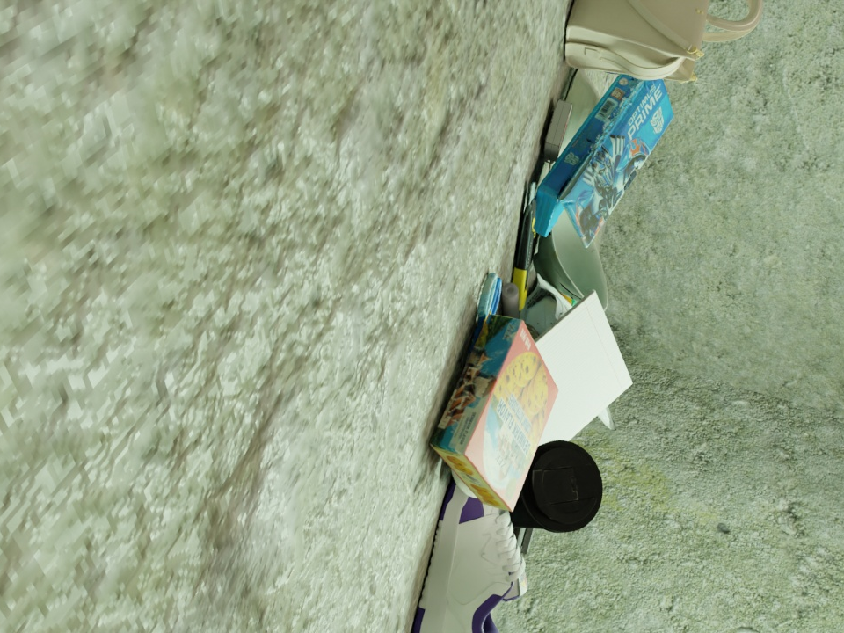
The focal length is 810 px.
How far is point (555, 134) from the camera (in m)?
0.907
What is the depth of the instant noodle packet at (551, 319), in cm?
110.4
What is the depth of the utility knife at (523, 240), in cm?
93.1
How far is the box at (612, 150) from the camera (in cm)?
96.6
